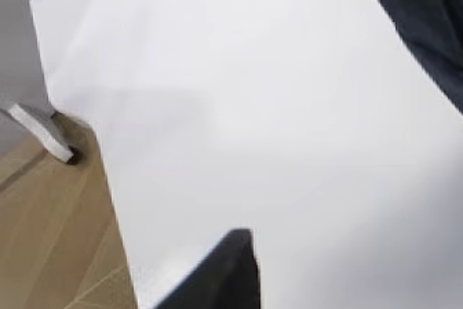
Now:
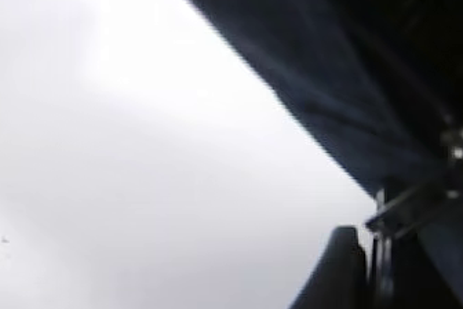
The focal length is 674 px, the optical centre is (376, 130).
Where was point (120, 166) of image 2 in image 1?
[260, 186]
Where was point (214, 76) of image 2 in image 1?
[302, 107]
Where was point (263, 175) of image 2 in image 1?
[364, 158]
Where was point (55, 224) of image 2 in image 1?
hidden
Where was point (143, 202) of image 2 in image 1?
[286, 203]
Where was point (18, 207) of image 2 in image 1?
[198, 237]
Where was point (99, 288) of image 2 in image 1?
[279, 265]
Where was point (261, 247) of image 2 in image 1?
[379, 202]
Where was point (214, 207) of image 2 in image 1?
[337, 189]
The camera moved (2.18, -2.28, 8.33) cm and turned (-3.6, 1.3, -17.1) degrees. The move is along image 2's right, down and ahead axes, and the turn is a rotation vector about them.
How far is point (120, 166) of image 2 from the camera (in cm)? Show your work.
Match in image 1: (260, 186)
Lens distortion: small
With the camera's turn undone = (260, 186) rotated by (3.6, -1.3, 17.1) degrees = (239, 105)
Disparity in x = 239 − 120 = 119 px
Pixels from centre = 239 − 376 = -137 px
Depth = (focal length × move right − pixels from centre × move ahead) / disparity = (674 × 2.18 − (-137) × 8.33) / 119 = (1469.32 − (-1141.21)) / 119 = 2610.53 / 119 = 21.9 cm
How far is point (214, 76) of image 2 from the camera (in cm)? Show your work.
Match in image 1: (302, 107)
Lens distortion: small
With the camera's turn undone = (302, 107) rotated by (3.6, -1.3, 17.1) degrees = (303, 42)
Disparity in x = 303 − 214 = 89 px
Pixels from centre = 303 − 376 = -73 px
Depth = (focal length × move right − pixels from centre × move ahead) / disparity = (674 × 2.18 − (-73) × 8.33) / 89 = (1469.32 − (-608.09)) / 89 = 2077.41 / 89 = 23.3 cm
